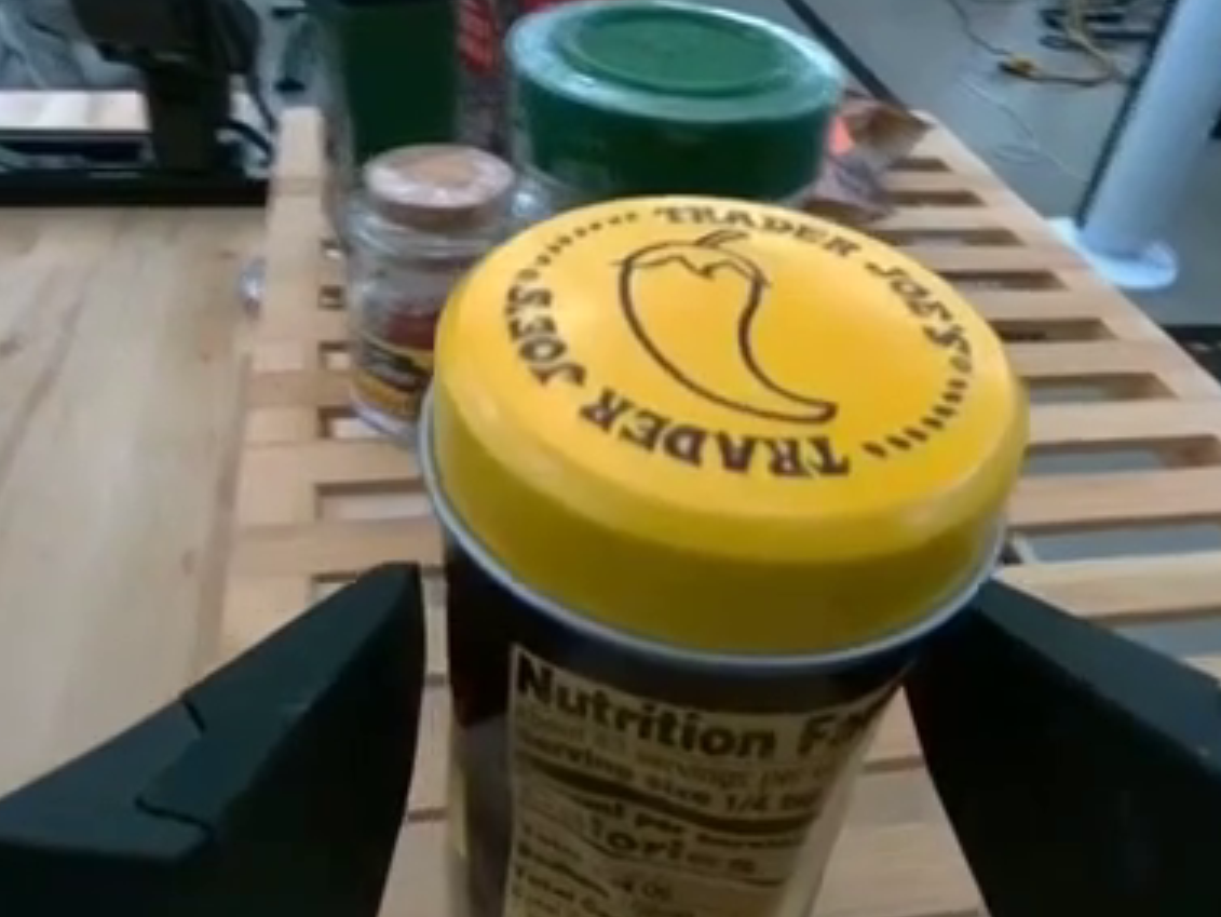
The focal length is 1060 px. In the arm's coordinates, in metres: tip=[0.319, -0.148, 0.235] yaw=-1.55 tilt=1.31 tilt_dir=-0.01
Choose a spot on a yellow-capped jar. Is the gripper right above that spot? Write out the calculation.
Yellow-capped jar: pixel (723, 474)
Spot straight below the gripper: (653, 618)
Gap right in the image ≈ -0.002 m
Gap up in the image ≈ -0.020 m, after correcting for the viewing angle (in raw pixels, the point is above the landing spot)
Image right, in the arm's axes = (cos(yaw), sin(yaw)) = (cos(-1.55), sin(-1.55)) = (0.021, -1.000)
Image up, in the arm's axes = (-sin(yaw), cos(yaw)) = (1.000, 0.021)
Move = gap right * image right + gap up * image up = -0.002 * (0.021, -1.000) + (-0.020) * (1.000, 0.021) = (-0.020, 0.002) m
Target = tip + move = (0.319, -0.148) + (-0.020, 0.002) = (0.299, -0.146) m
Length of the move = sqrt((-0.020)^2 + 0.002^2) = 0.02010 m
Lined up (within 0.02 m)? 0.02010 >= 0.02, so no
